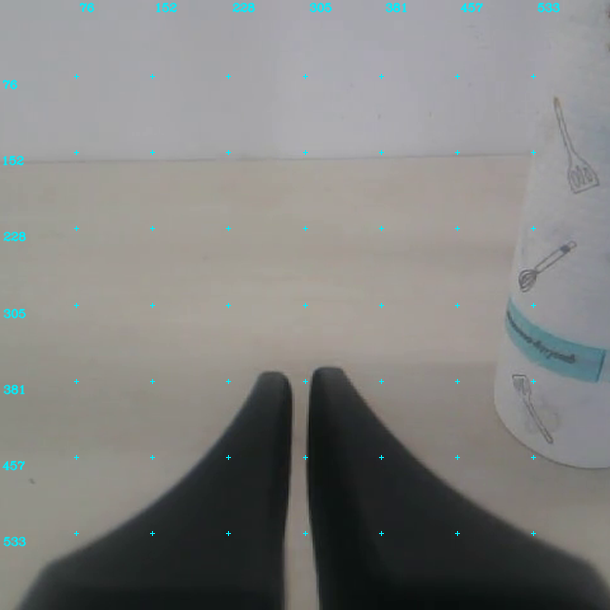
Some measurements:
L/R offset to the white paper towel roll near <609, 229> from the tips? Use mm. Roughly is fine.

right 127 mm

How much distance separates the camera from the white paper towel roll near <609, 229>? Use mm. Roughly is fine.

263 mm

